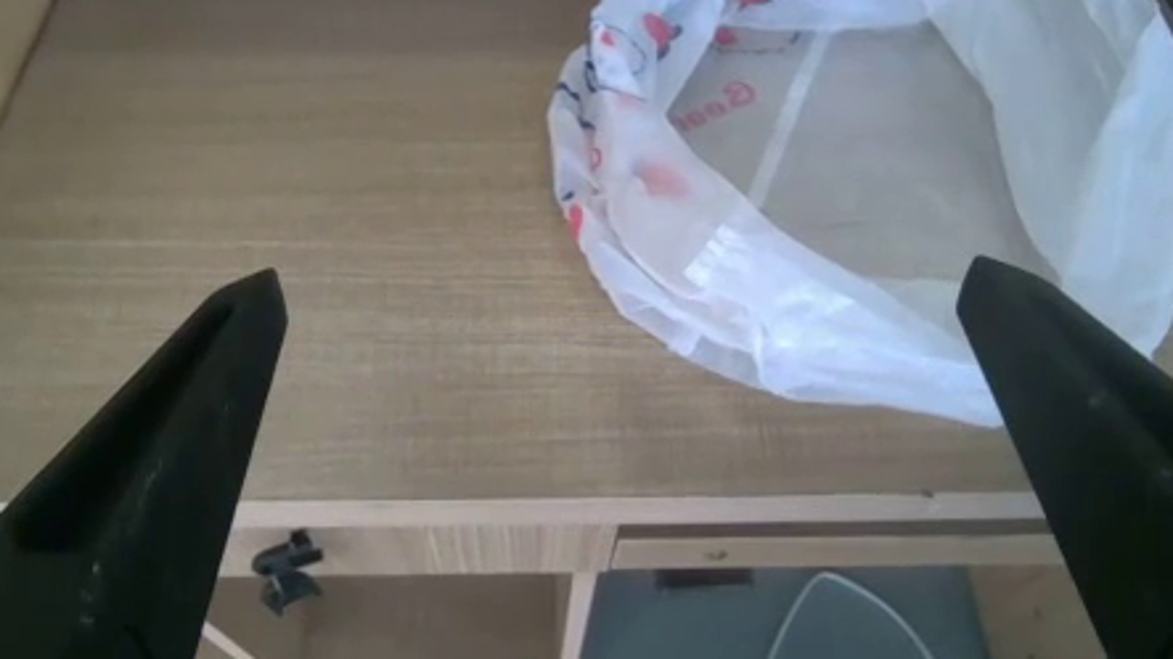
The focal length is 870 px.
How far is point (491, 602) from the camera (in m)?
0.864
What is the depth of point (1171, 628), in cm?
8.4
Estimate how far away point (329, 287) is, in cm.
38.7
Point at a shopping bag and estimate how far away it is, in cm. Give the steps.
Location: (1092, 104)
Opposite edges: (605, 291), (1164, 16)
Apparent span = sqrt((1164 - 605)**2 + (291 - 16)**2) = 623 px
Physical span ~ 25.5 cm
Depth = focal length * physical span / apparent span = 870 * 25.5 / 623 = 35.6 cm
